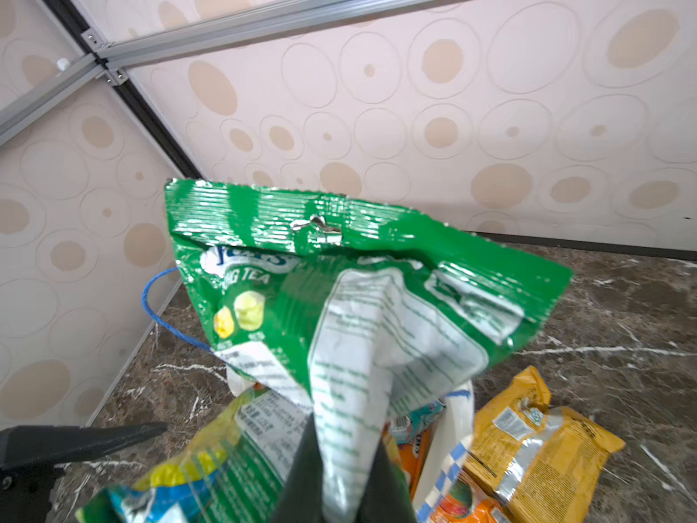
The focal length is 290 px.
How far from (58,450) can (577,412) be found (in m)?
0.57

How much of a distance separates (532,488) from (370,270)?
17.80 inches

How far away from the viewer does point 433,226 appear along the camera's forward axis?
87 millimetres

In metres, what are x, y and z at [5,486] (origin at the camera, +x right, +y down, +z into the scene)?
(-0.196, 0.120, 0.162)

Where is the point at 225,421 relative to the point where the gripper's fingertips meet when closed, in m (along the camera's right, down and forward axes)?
(-0.045, 0.006, 0.014)

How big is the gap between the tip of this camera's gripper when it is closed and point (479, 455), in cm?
41.7

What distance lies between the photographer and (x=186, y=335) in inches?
26.00

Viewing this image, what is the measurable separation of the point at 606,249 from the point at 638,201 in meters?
0.09

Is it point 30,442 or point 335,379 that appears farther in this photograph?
point 30,442

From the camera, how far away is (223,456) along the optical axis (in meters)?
0.10

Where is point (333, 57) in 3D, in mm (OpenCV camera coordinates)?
(-26, -308, 473)

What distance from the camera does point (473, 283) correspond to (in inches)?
3.26

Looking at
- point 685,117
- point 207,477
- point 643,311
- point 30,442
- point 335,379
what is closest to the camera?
point 335,379

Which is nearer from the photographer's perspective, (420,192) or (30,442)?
(30,442)

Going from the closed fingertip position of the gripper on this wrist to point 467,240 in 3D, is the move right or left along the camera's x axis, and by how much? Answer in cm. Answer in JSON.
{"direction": "right", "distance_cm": 3.6}

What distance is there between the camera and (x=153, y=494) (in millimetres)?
89

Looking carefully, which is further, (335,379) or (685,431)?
(685,431)

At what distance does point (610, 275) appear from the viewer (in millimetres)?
530

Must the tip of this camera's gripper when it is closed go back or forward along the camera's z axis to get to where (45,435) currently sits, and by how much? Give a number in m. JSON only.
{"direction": "forward", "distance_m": 0.077}

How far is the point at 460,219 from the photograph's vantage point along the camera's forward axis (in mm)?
666

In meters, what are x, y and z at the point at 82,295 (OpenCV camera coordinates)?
(-0.572, 0.068, 0.611)

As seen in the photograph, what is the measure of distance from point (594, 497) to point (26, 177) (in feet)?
3.28

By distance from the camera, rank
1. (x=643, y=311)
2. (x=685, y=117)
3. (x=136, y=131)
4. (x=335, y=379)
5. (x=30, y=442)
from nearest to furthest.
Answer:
(x=335, y=379) < (x=30, y=442) < (x=685, y=117) < (x=643, y=311) < (x=136, y=131)

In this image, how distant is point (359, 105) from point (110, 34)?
0.50m

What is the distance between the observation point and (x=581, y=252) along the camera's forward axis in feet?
1.85

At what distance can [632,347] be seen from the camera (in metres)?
0.47

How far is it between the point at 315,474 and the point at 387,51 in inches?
20.17
